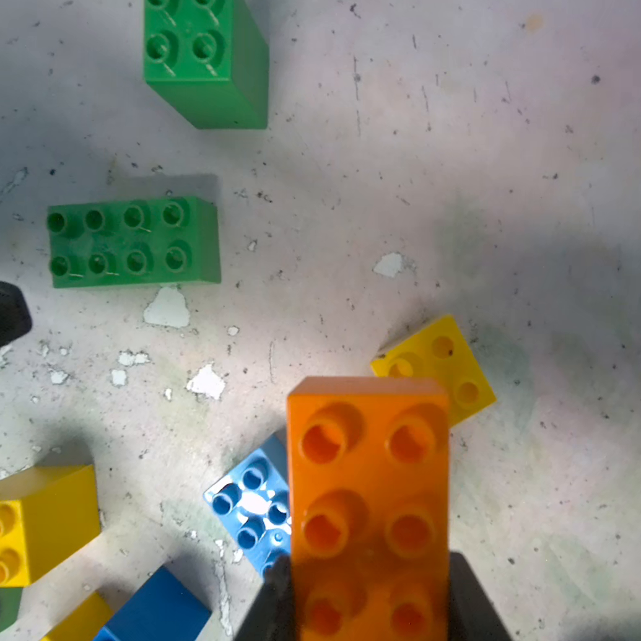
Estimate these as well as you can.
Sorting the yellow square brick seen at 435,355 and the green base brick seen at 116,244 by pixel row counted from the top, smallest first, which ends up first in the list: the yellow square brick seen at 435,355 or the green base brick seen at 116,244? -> the green base brick
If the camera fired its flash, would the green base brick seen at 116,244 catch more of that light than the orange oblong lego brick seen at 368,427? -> no
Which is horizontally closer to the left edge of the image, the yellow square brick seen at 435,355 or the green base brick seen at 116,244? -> the green base brick
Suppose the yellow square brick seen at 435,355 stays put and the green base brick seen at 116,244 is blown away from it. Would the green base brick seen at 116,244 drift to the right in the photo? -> no
